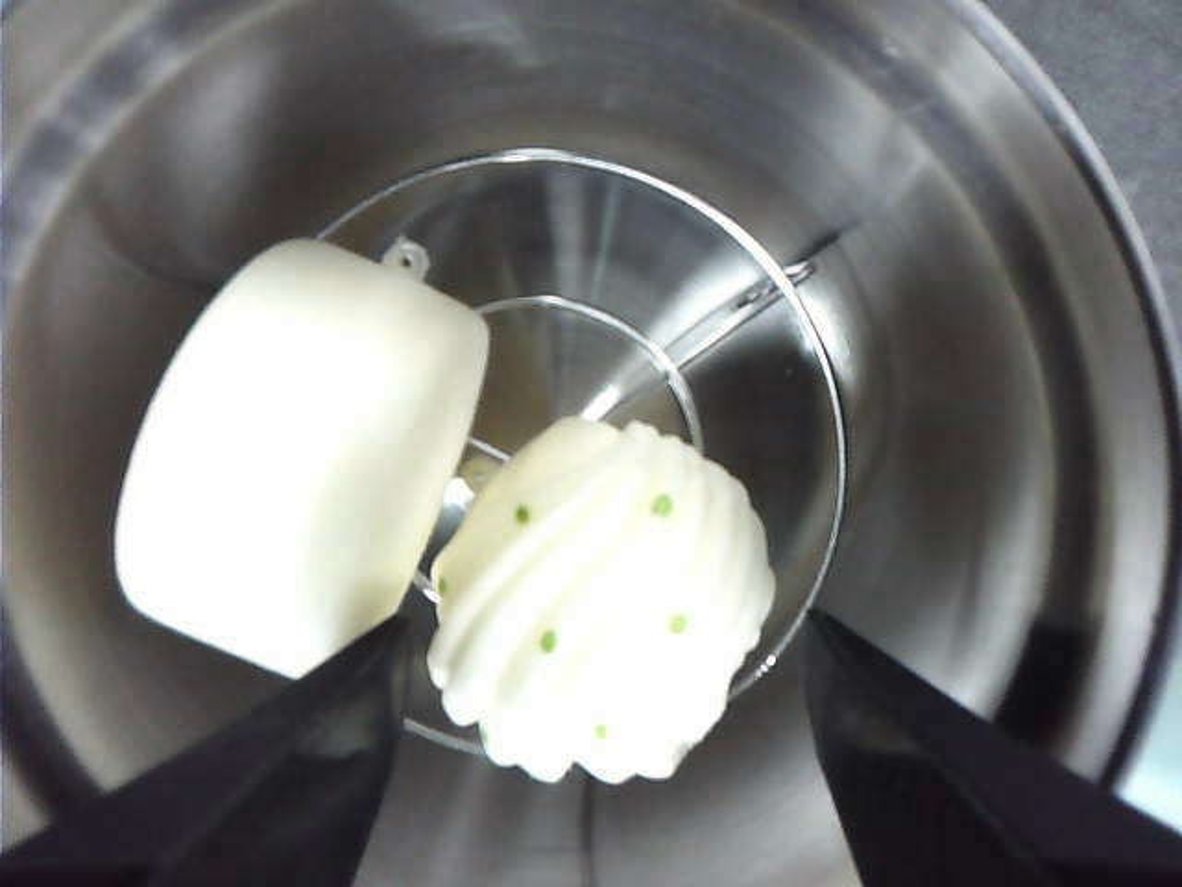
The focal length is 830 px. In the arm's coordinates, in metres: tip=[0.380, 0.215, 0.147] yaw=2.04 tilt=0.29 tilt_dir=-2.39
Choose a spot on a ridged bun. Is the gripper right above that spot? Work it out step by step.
Ridged bun: pixel (599, 592)
Where the gripper would land: (612, 641)
Error right in the picture ~ -0.001 m
Error up in the picture ~ 0.009 m
Picture right, in the arm's axes = (cos(yaw), sin(yaw)) = (cos(2.04), sin(2.04)) = (-0.452, 0.892)
Picture up, in the arm's axes = (-sin(yaw), cos(yaw)) = (-0.892, -0.452)
Move = error right * picture right + error up * picture up = -0.001 * (-0.452, 0.892) + 0.009 * (-0.892, -0.452) = (-0.008, -0.005) m
New position = tip + move = (0.380, 0.215) + (-0.008, -0.005) = (0.372, 0.210) m
Length of the move = sqrt((-0.008)**2 + (-0.005)**2) = 0.009 m
Lined up (within 0.02 m)? 0.009 < 0.02, so yes
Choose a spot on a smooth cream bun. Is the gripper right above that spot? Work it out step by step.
Smooth cream bun: pixel (296, 451)
Where the gripper would land: (612, 641)
Error right in the picture ~ -0.039 m
Error up in the picture ~ 0.030 m
Picture right, in the arm's axes = (cos(yaw), sin(yaw)) = (cos(2.04), sin(2.04)) = (-0.452, 0.892)
Picture up, in the arm's axes = (-sin(yaw), cos(yaw)) = (-0.892, -0.452)
Move = error right * picture right + error up * picture up = -0.039 * (-0.452, 0.892) + 0.030 * (-0.892, -0.452) = (-0.009, -0.048) m
New position = tip + move = (0.380, 0.215) + (-0.009, -0.048) = (0.371, 0.167) m
Length of the move = sqrt((-0.009)**2 + (-0.048)**2) = 0.049 m
Lined up (within 0.02 m)? 0.049 >= 0.02, so no
